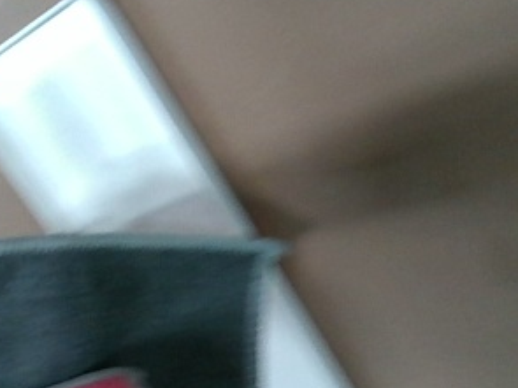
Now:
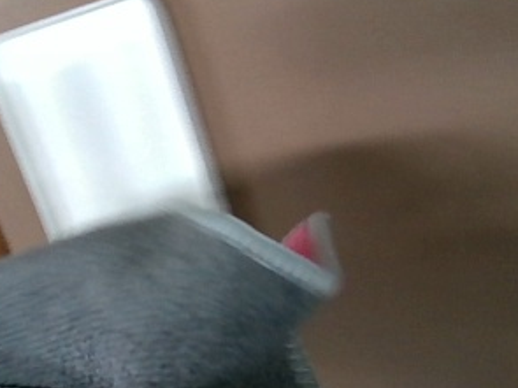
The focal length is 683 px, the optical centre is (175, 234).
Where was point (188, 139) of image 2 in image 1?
[170, 129]
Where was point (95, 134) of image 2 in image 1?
[82, 143]
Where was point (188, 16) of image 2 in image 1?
[137, 6]
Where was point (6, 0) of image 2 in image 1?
out of view
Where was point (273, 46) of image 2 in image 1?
[227, 16]
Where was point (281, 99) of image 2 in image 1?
[250, 67]
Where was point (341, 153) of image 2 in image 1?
[323, 109]
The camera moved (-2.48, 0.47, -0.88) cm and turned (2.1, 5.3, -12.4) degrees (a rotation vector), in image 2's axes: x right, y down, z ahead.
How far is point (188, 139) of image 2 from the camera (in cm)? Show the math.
In image 1: (170, 129)
Lens distortion: small
Without the rotation = (170, 129) rotated by (-2.1, -5.3, 12.4) degrees = (127, 149)
Shift in x = 127 - 188 = -61 px
Pixels from centre = 127 - 175 = -48 px
Depth = (focal length · move right - pixels from centre · move ahead) / shift = (683 · (-2.48) - (-48) · (-0.88)) / (-61) = (-1693.84 - 42.24) / (-61) = -1736.08 / (-61) = 28.5 cm
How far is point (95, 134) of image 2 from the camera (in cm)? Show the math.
In image 1: (82, 143)
Lens distortion: small
Without the rotation = (82, 143) rotated by (-2.1, -5.3, 12.4) degrees = (37, 142)
Shift in x = 37 - 95 = -58 px
Pixels from centre = 37 - 175 = -138 px
Depth = (focal length · move right - pixels from centre · move ahead) / shift = (683 · (-2.48) - (-138) · (-0.88)) / (-58) = (-1693.84 - 121.44) / (-58) = -1815.28 / (-58) = 31.3 cm
